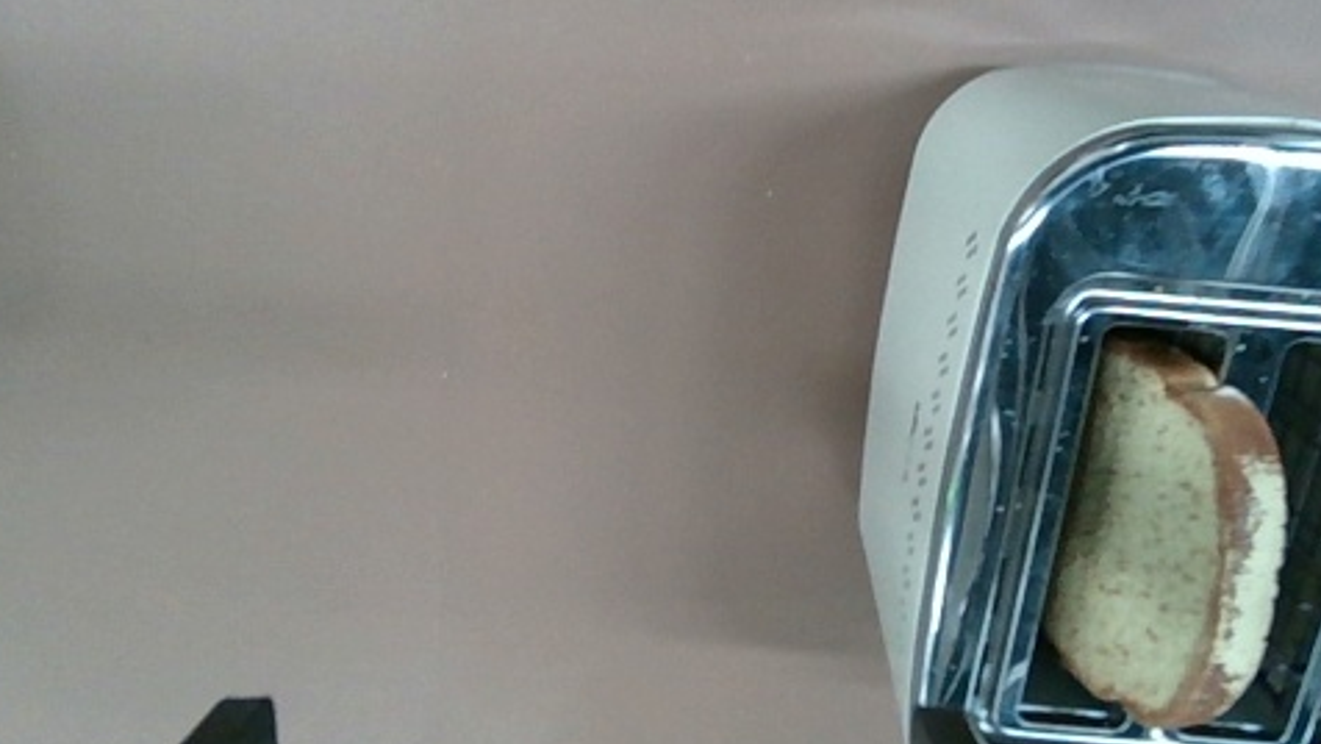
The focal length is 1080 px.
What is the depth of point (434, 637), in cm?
56.0
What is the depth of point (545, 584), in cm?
54.6
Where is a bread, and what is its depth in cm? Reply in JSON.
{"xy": [1164, 581], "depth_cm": 29.6}
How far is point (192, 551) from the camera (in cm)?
54.9
